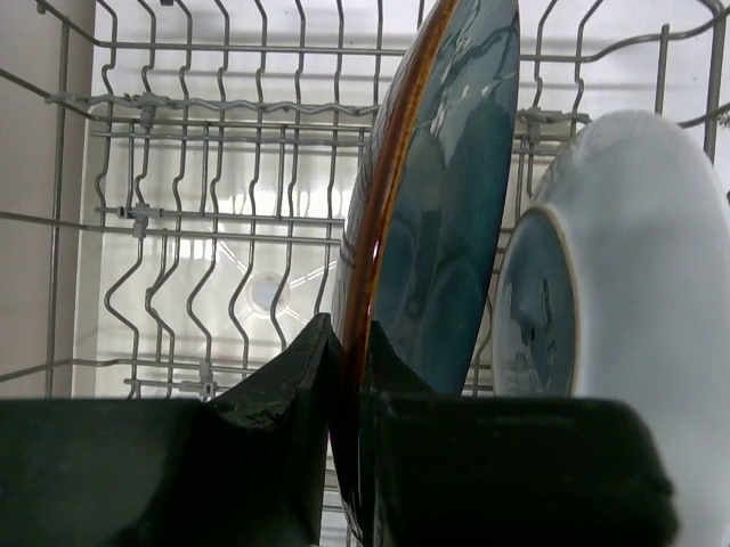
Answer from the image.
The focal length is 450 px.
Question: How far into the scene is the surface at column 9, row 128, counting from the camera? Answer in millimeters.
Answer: Estimated at 332 mm.

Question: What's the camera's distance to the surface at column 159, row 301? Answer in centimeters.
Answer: The depth is 34.8 cm.

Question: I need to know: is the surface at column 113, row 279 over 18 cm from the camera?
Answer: Yep.

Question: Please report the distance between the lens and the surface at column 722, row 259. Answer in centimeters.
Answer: Somewhere near 12.3 cm.

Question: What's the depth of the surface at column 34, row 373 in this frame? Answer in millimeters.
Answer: About 320 mm from the camera.

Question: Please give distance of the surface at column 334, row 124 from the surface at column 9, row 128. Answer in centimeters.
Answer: I get 24.3 cm.

